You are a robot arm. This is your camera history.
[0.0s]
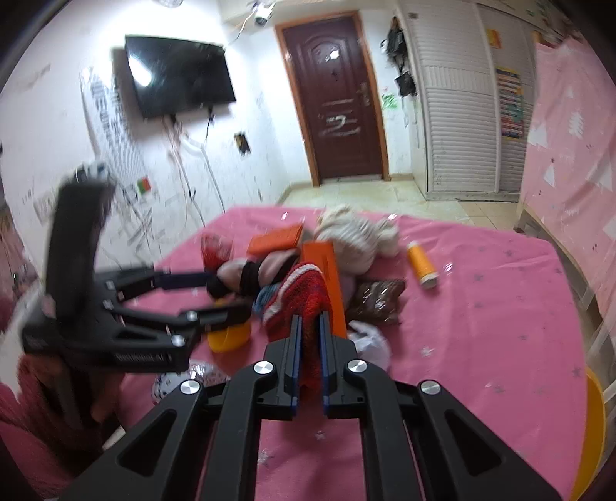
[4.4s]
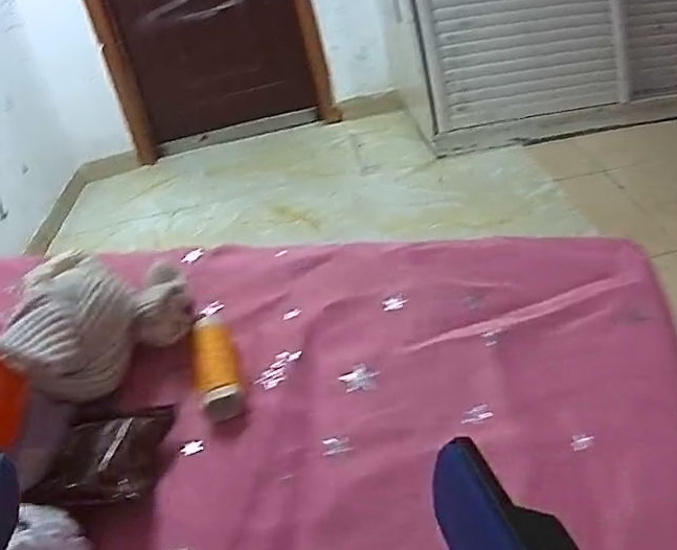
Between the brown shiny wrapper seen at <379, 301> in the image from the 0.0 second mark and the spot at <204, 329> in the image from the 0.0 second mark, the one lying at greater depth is the brown shiny wrapper seen at <379, 301> in the image from the 0.0 second mark.
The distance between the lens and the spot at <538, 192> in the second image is 6.3 feet.
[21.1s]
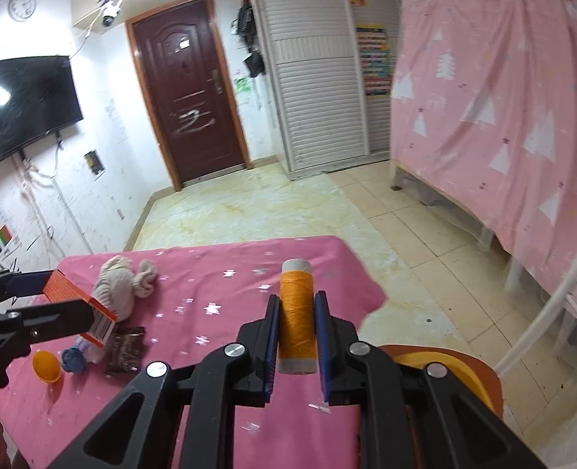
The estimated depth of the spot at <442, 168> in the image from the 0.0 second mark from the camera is 5.6 feet.
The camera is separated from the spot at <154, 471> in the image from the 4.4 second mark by 0.8 feet.
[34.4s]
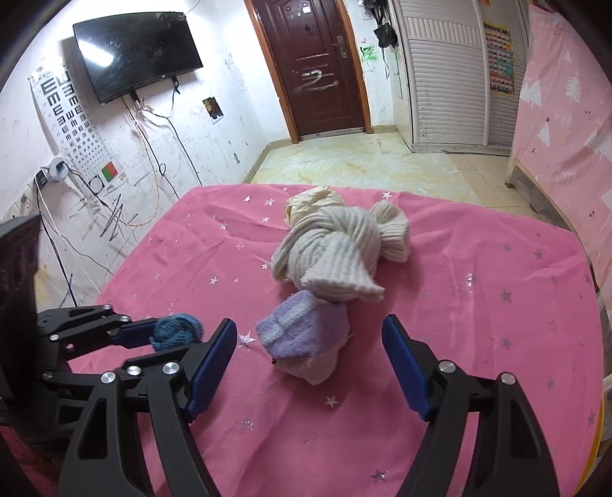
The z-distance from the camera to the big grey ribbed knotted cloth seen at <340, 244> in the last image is 0.4 feet.
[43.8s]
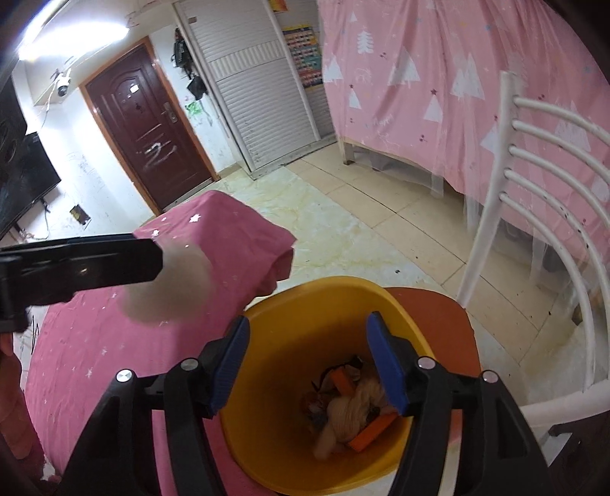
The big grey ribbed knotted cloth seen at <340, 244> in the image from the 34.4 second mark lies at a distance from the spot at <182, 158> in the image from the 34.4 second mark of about 4.7 feet.
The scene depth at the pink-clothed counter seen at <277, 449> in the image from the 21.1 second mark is 0.4 feet.
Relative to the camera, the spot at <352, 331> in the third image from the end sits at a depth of 0.3 feet.
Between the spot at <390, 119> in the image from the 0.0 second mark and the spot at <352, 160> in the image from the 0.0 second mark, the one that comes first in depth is the spot at <390, 119> in the image from the 0.0 second mark.
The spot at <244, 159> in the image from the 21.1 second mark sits 8.6 feet from the camera.
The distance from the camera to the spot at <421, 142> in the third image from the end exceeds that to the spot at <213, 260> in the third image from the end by 3.4 feet.
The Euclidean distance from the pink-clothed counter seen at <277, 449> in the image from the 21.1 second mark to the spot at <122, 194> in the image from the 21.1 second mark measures 7.7 feet.
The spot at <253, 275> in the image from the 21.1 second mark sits 0.9 feet from the camera.
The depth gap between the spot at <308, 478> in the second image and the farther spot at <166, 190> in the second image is 7.3 feet.
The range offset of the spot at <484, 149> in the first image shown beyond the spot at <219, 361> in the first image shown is 4.3 feet.
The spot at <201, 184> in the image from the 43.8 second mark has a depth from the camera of 8.1 feet.
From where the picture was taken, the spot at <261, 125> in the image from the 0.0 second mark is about 6.7 feet away.
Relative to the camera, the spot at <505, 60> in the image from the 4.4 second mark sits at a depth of 6.8 feet.
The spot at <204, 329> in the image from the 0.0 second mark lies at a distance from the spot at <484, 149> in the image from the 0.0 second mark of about 7.7 feet.
